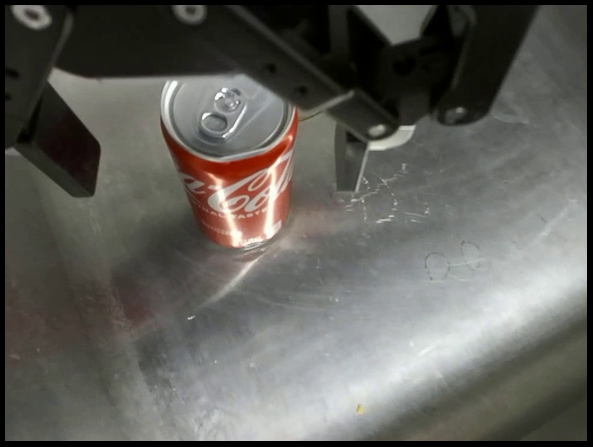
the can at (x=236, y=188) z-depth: 19.3 centimeters
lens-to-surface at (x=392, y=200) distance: 28.2 centimeters
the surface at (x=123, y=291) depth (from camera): 25.1 centimeters
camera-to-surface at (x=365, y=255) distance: 26.8 centimeters
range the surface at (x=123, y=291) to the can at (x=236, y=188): 10.7 centimeters
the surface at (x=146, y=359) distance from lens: 23.8 centimeters
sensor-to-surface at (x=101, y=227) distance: 26.4 centimeters
